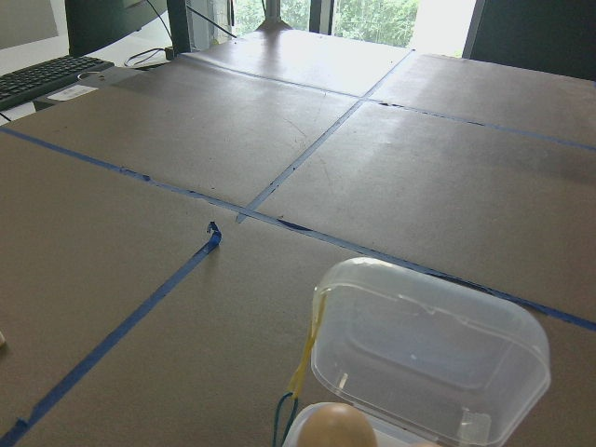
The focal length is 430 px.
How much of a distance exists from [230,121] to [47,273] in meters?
0.37

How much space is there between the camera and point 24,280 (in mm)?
365

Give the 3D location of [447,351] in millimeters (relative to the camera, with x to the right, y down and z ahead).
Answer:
(72, 61, 210)

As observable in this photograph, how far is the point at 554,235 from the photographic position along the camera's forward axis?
46.0 centimetres

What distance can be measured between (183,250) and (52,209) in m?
0.16

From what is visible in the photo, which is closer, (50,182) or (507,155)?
(50,182)

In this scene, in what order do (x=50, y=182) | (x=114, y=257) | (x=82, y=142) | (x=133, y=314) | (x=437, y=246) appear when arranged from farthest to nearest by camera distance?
1. (x=82, y=142)
2. (x=50, y=182)
3. (x=437, y=246)
4. (x=114, y=257)
5. (x=133, y=314)

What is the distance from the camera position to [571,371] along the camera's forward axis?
319 mm

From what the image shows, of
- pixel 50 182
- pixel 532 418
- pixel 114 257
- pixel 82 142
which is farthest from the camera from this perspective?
pixel 82 142

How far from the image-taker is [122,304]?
350 mm

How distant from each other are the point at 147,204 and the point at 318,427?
33.1cm

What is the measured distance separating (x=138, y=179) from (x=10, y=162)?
164mm

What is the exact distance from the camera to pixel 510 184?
544 mm

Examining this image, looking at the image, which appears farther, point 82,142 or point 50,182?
point 82,142

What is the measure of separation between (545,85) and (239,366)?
0.89 m

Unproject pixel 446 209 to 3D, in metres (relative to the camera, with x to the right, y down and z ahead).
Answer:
(0.167, -0.019, 0.490)

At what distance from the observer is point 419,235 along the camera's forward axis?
0.45 metres

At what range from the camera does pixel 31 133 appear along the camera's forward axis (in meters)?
0.59

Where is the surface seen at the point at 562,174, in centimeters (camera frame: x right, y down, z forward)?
(35.2, -6.8, 57.5)

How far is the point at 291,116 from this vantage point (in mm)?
688

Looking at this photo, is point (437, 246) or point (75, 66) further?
point (75, 66)

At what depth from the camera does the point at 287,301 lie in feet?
1.19

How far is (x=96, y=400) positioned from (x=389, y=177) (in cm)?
40.0
